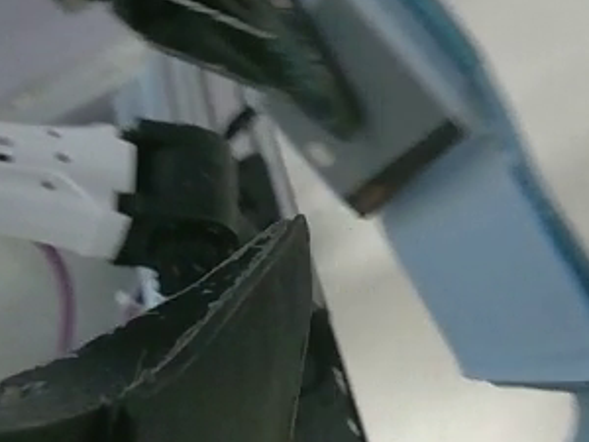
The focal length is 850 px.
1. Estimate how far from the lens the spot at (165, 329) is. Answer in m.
0.101 meters
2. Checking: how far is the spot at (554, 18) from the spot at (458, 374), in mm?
273 millimeters
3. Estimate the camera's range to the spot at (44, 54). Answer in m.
0.834 meters
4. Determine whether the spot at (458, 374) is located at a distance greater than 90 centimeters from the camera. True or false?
False
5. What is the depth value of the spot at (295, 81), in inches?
9.8 inches
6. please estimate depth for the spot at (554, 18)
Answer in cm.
60.3 centimeters
